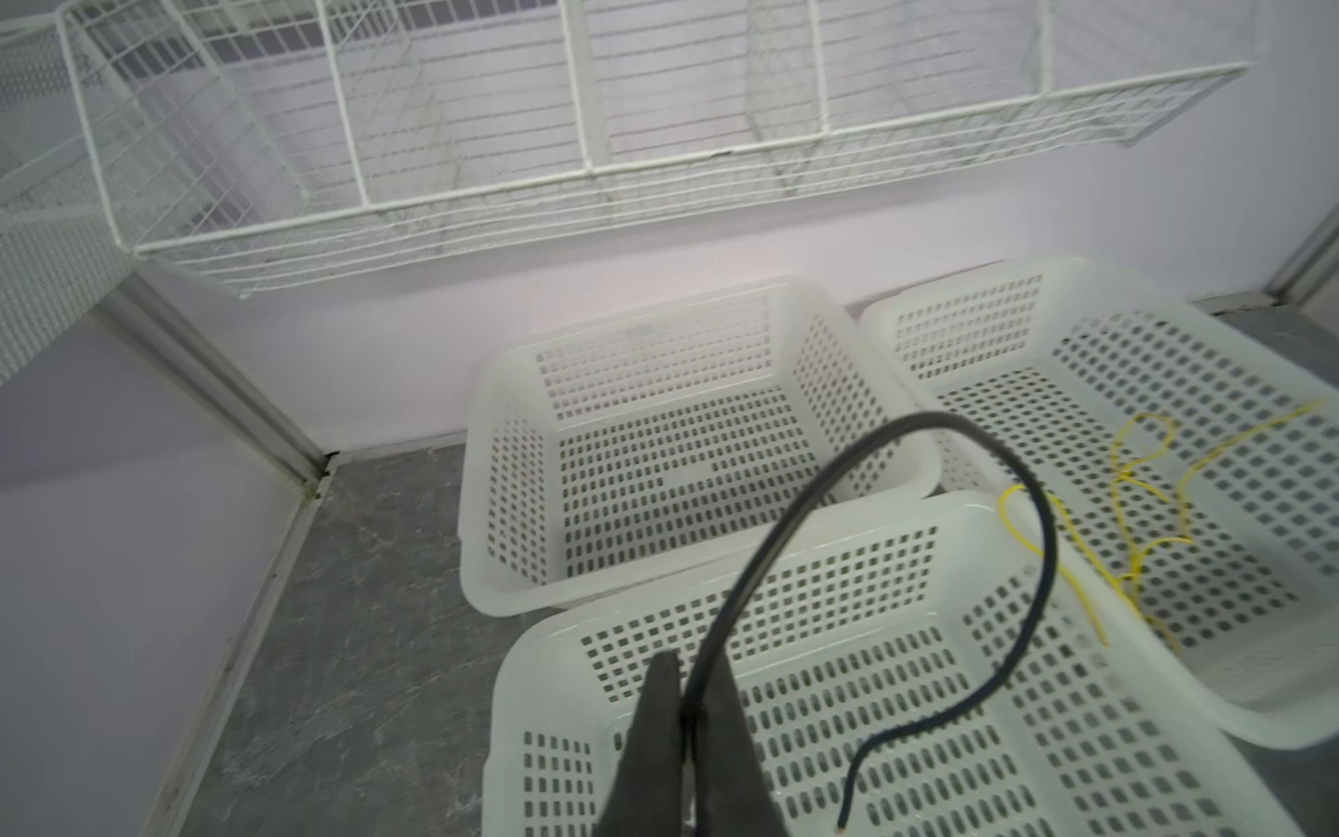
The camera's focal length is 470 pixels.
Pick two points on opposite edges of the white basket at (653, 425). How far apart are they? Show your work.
Real size: about 35.4 cm
Opposite edges: (462, 502), (882, 365)
Apparent size = sqrt((882 - 462)^2 + (502 - 365)^2) = 442 px
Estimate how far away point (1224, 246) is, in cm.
52.7
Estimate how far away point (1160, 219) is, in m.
0.493
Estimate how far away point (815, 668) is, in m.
0.353
